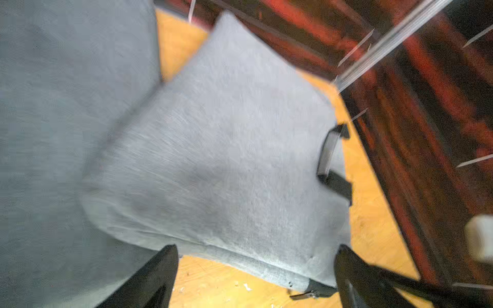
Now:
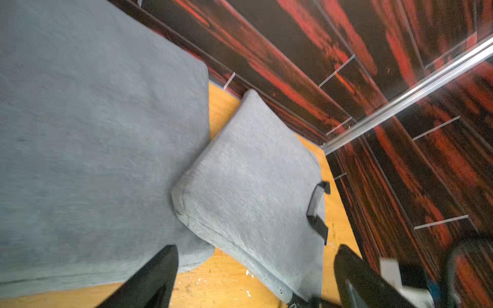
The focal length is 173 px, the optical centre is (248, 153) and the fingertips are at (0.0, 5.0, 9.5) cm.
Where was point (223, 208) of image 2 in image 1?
[176, 199]
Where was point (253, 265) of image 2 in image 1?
[242, 264]
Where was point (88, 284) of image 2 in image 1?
out of view
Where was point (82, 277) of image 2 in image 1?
out of view
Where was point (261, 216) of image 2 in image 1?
[248, 193]
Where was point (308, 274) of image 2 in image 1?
[329, 251]
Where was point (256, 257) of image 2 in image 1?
[244, 252]
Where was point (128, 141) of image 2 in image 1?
out of view
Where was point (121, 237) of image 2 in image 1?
out of view
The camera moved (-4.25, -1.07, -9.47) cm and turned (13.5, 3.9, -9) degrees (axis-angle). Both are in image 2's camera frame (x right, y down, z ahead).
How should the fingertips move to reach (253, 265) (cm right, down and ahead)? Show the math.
Same point in image 1: (242, 264)
Lens distortion: small
Without the rotation = (242, 264) rotated by (-13.5, -3.9, 9) degrees = (203, 331)
Disparity in y = 331 - 265 = 66 px
Pixels from centre = 331 - 153 = 178 px
Depth = (focal length * move down - pixels from centre * move ahead) / disparity = (173 * (-1.07) - 178 * (-9.47)) / 66 = (-185.11 - (-1685.66)) / 66 = 1500.55 / 66 = 22.7 cm
Right of the camera: about 0.6 cm
Down from the camera: about 13.7 cm
From the fingertips = (right, down, depth) - fingertips = (0.6, 13.7, 22.7) - (0.0, 5.0, 9.5) = (0.6, 8.7, 13.2) cm
Between the fingers? no
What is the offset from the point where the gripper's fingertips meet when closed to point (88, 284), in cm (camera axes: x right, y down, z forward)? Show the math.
Same point in image 1: out of view, so can't triangulate
Depth: about 14.5 cm
Right of the camera: about -13.6 cm
Down from the camera: about 10.3 cm
From the fingertips = (right, down, depth) - fingertips = (-13.6, 10.3, 14.5) - (0.0, 5.0, 9.5) = (-13.6, 5.3, 5.0) cm
Between the fingers? no
